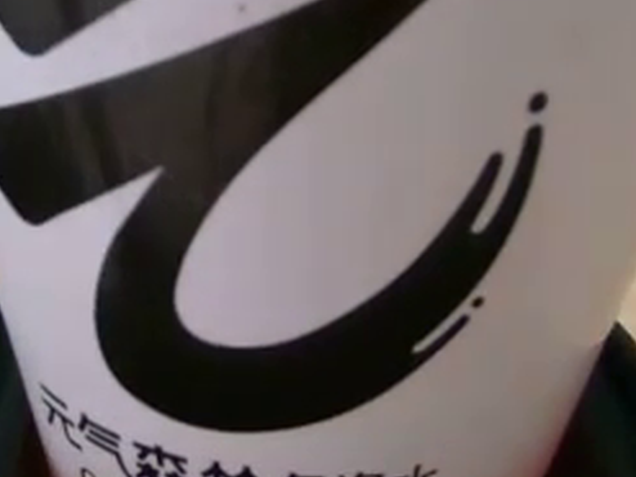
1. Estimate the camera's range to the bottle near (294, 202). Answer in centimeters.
5.9
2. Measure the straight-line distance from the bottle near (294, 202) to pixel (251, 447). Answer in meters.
0.023
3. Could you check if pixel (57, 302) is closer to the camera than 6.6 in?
Yep.
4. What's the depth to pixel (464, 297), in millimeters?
65
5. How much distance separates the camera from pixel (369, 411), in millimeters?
69
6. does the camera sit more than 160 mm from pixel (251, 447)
Nope.
